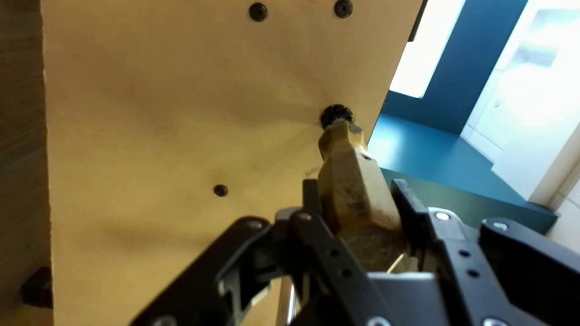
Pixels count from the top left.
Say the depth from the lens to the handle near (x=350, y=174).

16.4 cm

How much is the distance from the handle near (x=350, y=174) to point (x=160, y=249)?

27.6 cm

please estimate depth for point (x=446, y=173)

261.6 cm

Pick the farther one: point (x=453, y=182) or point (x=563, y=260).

Point (x=453, y=182)

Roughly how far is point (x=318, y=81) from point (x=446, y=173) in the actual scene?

262.3 cm

